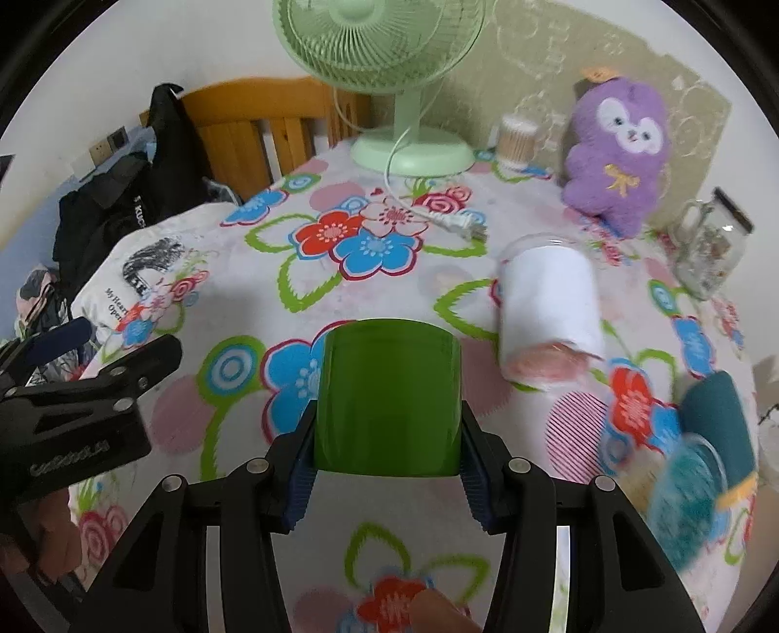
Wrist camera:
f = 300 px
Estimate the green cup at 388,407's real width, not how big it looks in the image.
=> 4 cm
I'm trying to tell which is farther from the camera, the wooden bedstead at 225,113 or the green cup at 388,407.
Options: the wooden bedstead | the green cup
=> the wooden bedstead
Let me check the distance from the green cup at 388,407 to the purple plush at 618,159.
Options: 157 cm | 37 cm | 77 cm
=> 37 cm
